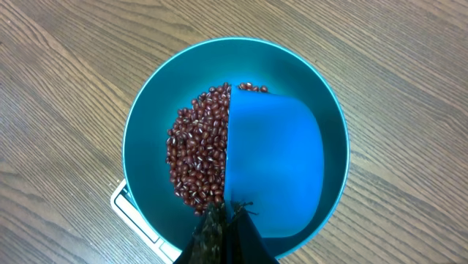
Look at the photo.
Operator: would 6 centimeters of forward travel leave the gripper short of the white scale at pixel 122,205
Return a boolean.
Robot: True
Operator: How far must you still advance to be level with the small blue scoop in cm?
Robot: 1.2 centimeters
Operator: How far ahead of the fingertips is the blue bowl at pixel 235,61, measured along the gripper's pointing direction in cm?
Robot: 14.2 centimeters
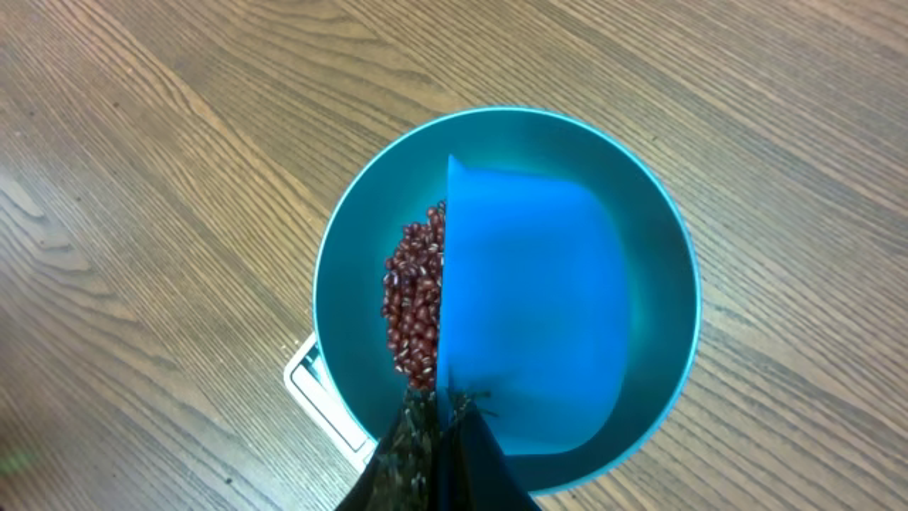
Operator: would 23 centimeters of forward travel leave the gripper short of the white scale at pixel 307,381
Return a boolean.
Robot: False
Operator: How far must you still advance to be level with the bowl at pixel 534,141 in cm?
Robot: 15.5 centimeters
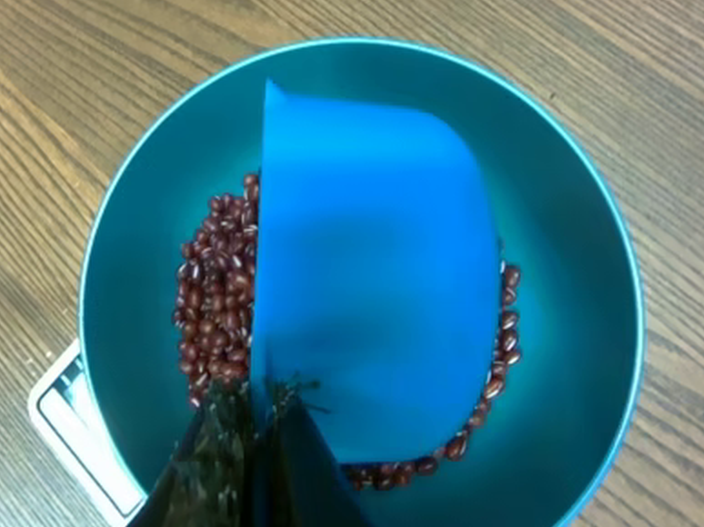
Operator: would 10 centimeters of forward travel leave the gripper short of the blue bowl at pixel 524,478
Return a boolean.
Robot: False
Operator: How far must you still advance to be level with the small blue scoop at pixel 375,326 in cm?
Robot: 1.1 centimeters
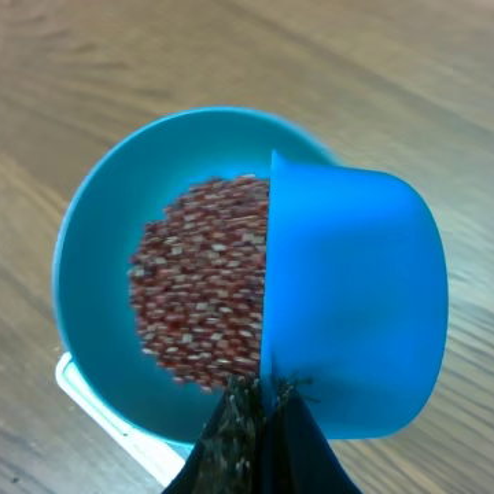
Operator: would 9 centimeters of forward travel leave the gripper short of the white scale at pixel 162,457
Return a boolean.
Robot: True
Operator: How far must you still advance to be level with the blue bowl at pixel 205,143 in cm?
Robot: 18.5 centimeters
